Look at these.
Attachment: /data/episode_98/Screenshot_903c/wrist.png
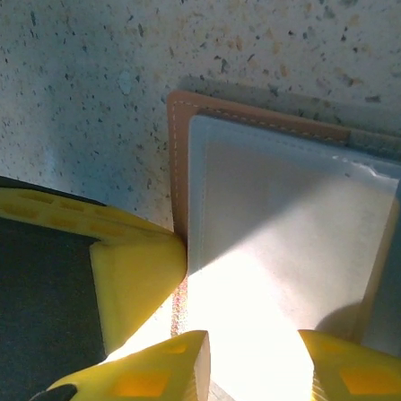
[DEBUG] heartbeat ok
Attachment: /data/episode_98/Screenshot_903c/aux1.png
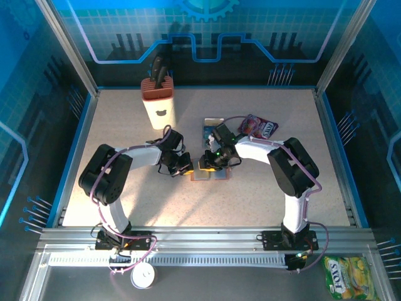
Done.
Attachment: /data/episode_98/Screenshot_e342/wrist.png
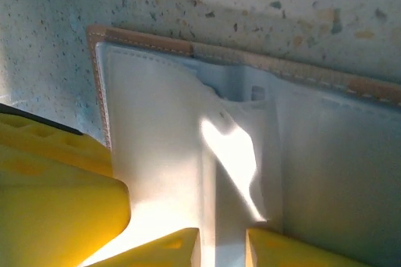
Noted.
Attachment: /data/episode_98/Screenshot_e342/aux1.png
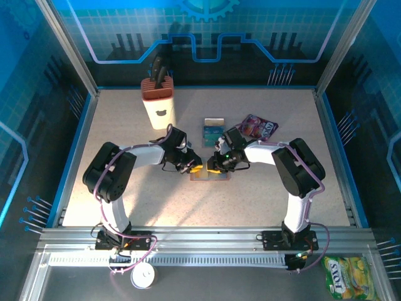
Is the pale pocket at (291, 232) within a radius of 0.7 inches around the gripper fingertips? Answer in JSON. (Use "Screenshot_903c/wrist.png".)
{"result": false}
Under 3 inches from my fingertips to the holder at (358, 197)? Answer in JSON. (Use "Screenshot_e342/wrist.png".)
{"result": true}
